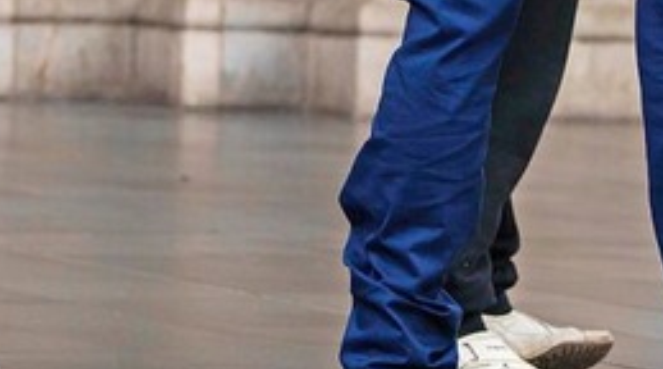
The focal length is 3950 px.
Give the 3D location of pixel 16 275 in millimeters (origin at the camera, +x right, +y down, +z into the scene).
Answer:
(-683, 197, 8593)

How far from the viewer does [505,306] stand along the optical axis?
24.0 feet

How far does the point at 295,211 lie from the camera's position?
1046cm

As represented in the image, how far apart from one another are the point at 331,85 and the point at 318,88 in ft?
0.28

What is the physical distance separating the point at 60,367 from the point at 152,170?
4.50 meters

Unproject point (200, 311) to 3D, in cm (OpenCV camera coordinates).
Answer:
(-27, 26, 807)

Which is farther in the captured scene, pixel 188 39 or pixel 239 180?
pixel 188 39

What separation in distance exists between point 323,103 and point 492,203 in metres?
7.25

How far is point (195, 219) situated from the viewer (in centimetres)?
1008

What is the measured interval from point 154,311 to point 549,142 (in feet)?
16.9

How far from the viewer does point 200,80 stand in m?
14.3

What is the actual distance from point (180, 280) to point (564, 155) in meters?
4.13

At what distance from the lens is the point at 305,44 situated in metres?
14.3

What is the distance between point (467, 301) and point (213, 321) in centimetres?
91

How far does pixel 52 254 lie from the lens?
29.7 feet

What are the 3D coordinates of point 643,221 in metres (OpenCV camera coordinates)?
(0.84, 0.10, 10.55)

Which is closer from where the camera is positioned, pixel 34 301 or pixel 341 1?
pixel 34 301

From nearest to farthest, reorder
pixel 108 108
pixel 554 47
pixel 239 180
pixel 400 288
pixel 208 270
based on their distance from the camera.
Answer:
pixel 400 288 → pixel 554 47 → pixel 208 270 → pixel 239 180 → pixel 108 108

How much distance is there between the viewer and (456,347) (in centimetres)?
636

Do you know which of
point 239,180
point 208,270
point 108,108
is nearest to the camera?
point 208,270

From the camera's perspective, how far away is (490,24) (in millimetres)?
5937

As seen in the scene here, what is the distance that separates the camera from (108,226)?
977cm

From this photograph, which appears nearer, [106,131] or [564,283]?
[564,283]
